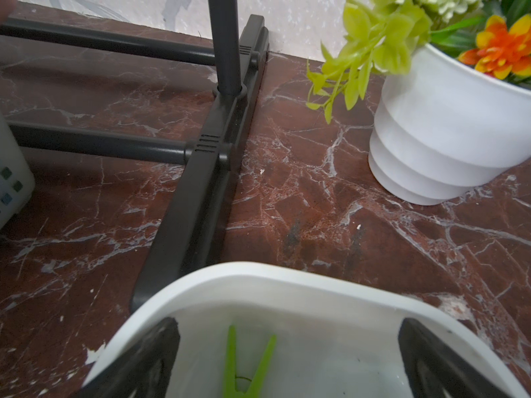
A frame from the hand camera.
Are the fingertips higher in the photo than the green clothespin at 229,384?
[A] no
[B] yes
[B]
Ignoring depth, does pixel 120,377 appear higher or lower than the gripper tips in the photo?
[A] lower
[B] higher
[A]
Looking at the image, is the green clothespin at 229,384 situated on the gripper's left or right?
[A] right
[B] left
[B]
